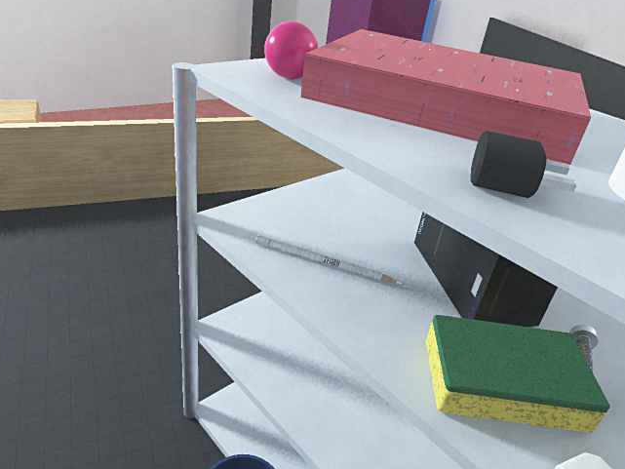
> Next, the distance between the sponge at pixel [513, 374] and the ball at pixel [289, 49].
Roughly 27.4 centimetres
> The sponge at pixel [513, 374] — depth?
Roughly 31.2 centimetres
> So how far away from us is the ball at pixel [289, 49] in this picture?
Roughly 36.9 centimetres
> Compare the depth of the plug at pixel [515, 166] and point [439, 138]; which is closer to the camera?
The plug at pixel [515, 166]
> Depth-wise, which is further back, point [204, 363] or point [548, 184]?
Point [204, 363]
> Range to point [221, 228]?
Roughly 46.0 centimetres
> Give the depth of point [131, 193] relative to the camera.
Roughly 103.5 centimetres
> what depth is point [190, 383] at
Roughly 58.7 centimetres
